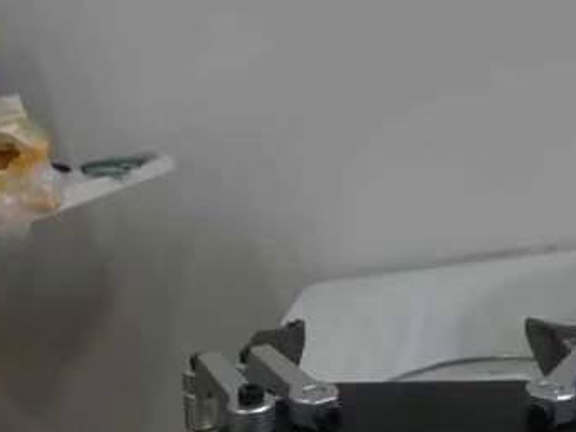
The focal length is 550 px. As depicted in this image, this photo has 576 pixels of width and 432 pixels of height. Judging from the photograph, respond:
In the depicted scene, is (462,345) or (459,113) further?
(459,113)

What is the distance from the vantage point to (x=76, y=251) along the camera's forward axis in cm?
90.7

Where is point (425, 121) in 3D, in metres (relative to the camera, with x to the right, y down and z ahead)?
(0.176, -0.120, 0.683)

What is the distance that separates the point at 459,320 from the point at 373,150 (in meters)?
0.262

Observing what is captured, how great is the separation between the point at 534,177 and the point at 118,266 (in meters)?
0.620

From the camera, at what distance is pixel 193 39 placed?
2.467 ft

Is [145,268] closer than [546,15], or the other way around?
[546,15]

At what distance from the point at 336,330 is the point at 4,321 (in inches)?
25.23

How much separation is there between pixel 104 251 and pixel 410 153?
48.7cm

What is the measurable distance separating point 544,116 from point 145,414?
77.0 cm

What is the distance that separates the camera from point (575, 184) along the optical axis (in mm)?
643

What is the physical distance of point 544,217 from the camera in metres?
0.666

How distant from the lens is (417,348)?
519 mm

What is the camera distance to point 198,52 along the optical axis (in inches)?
29.73

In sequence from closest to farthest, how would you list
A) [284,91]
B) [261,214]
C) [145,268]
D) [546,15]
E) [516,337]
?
1. [516,337]
2. [546,15]
3. [284,91]
4. [261,214]
5. [145,268]

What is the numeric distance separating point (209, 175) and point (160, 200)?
8.8 cm

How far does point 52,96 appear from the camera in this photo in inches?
33.25

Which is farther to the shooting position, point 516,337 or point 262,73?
point 262,73

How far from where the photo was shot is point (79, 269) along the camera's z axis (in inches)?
36.03

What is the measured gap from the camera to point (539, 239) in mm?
676

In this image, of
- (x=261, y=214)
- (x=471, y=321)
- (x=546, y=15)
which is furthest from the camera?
(x=261, y=214)

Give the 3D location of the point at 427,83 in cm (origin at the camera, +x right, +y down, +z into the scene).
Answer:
(17.4, -16.6, 66.9)

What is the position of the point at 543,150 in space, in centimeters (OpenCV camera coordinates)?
(31.8, -8.2, 64.5)
